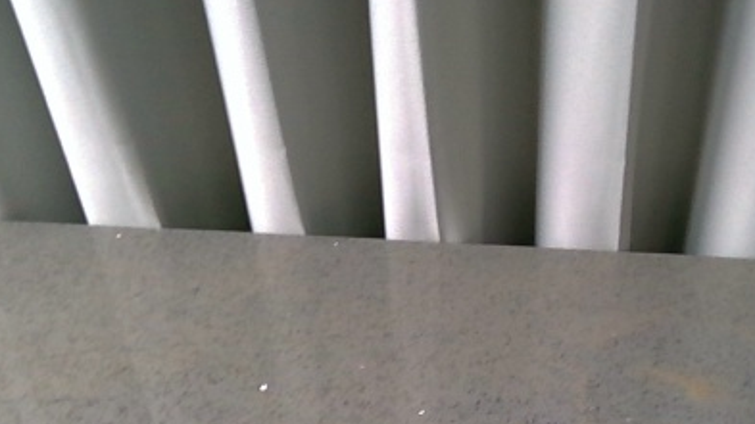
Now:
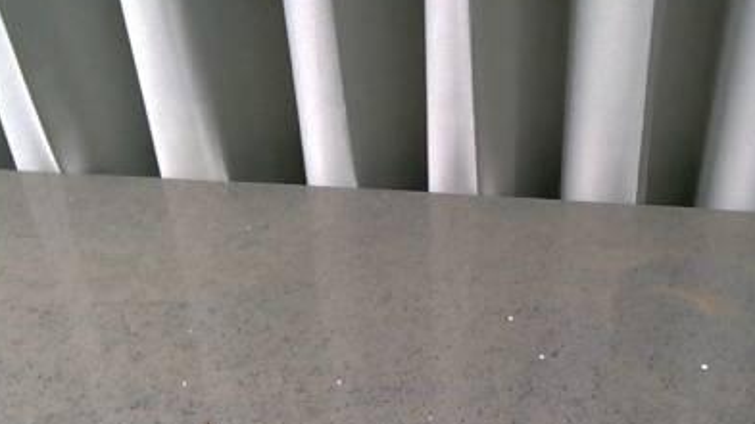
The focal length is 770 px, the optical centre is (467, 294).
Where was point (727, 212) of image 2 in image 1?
[721, 259]
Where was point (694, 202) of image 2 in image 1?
[684, 247]
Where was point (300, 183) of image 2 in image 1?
[242, 230]
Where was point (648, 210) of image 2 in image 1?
[632, 259]
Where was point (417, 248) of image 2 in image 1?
[367, 316]
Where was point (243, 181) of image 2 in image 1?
[177, 228]
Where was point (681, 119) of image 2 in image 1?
[668, 157]
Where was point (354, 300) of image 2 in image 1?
[289, 390]
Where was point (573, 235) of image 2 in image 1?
[545, 295]
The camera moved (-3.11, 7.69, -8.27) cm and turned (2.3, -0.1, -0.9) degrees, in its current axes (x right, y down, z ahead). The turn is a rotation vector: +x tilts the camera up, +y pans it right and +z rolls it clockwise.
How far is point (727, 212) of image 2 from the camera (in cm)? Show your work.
Match in image 1: (721, 259)
Lens distortion: small
Corrected for the turn = (721, 259) rotated by (-2.3, 0.1, 0.9) degrees = (723, 294)
Shift in y = 294 - 212 = 82 px
Pixels from centre = 294 - 294 = 0 px
Depth = (focal length · move down - pixels from centre · move ahead) / shift = (770 · 7.69 - 0 · (-8.27)) / 82 = (5921.3 - 0) / 82 = 5921.3 / 82 = 72.2 cm
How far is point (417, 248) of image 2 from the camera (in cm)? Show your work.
Match in image 1: (367, 316)
Lens distortion: small
Corrected for the turn = (367, 316) rotated by (-2.3, 0.1, 0.9) degrees = (368, 345)
Shift in y = 345 - 248 = 97 px
Pixels from centre = 345 - 294 = 51 px
Depth = (focal length · move down - pixels from centre · move ahead) / shift = (770 · 7.69 - 51 · (-8.27)) / 97 = (5921.3 - (-421.77)) / 97 = 6343.07 / 97 = 65.4 cm
